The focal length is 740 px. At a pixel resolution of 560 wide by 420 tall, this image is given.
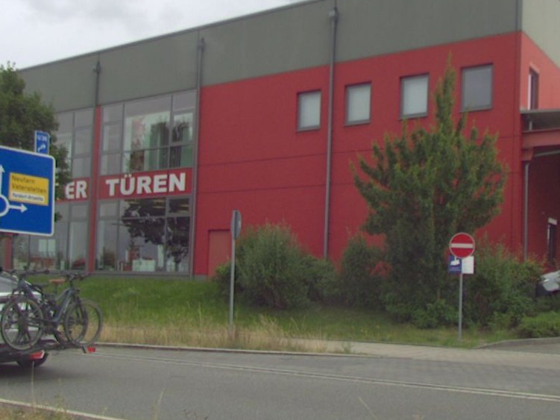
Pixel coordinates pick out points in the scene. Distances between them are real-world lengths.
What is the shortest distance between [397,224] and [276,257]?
13.1 ft

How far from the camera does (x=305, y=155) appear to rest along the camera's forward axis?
29018 millimetres

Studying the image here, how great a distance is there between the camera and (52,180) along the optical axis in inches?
852

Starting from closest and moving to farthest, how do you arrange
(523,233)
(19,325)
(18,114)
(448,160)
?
1. (19,325)
2. (448,160)
3. (523,233)
4. (18,114)

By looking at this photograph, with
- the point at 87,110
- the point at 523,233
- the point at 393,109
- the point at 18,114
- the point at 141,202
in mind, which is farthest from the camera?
the point at 87,110

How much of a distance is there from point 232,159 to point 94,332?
21144 millimetres

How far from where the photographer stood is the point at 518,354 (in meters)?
15.4

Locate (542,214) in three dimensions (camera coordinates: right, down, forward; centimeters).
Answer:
(916, 18, 2639)

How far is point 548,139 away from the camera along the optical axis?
24.3 metres

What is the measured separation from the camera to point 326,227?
92.0 ft

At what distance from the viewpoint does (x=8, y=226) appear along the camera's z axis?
20.5 m

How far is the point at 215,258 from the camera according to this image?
3116 centimetres

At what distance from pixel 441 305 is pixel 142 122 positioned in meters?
20.0

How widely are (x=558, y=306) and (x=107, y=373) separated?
1434 cm

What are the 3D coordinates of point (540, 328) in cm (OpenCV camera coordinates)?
(614, 274, 1767)

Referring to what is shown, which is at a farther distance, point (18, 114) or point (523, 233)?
point (18, 114)

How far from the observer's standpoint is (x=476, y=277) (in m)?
20.2

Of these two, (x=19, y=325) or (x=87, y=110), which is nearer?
(x=19, y=325)

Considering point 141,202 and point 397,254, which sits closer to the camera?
point 397,254

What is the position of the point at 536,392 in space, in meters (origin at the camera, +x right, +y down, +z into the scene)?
(3.28, 2.28, 9.52)

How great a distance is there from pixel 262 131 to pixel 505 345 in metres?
15.9

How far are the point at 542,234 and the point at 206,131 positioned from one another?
560 inches

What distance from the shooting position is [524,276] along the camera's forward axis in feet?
67.8
